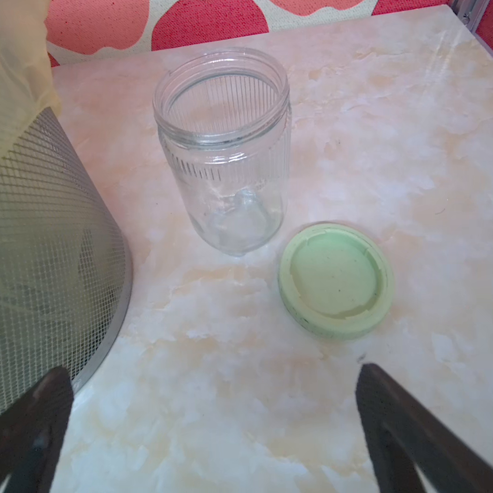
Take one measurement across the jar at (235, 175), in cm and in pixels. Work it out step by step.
Real span ≈ 13.9 cm
Endpoints: (212, 52), (249, 251)
Apparent span = √((249 − 212)² + (251 − 52)²) = 202 px
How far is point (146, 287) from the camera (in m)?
0.26
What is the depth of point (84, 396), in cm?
22.3
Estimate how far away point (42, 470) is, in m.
0.08
